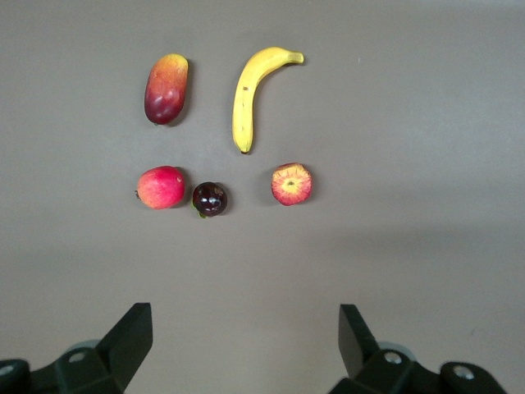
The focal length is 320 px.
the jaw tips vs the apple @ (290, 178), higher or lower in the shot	lower
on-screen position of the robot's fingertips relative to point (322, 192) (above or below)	below
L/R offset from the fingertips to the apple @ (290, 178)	right 0.051 m
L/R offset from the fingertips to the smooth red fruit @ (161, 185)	left 0.164 m
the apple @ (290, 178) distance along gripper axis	0.355 m
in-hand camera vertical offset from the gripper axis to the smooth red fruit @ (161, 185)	up 0.056 m
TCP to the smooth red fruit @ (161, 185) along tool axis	0.374 m
